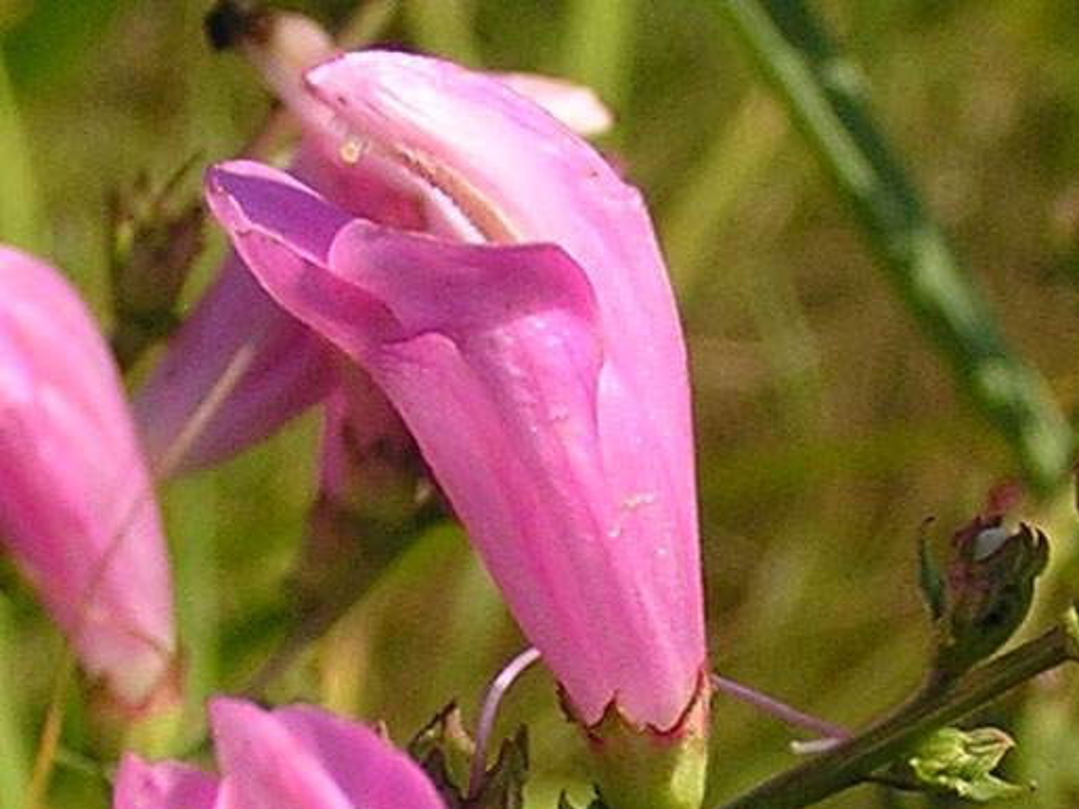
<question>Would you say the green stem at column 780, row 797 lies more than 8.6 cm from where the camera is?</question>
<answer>yep</answer>
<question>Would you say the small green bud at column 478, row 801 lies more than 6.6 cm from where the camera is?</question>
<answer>yep</answer>
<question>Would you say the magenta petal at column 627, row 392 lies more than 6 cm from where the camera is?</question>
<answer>yep</answer>
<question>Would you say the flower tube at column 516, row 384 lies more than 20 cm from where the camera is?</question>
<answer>nope</answer>
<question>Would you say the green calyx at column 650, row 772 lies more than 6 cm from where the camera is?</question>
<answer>yep</answer>
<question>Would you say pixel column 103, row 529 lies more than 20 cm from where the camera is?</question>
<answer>nope</answer>
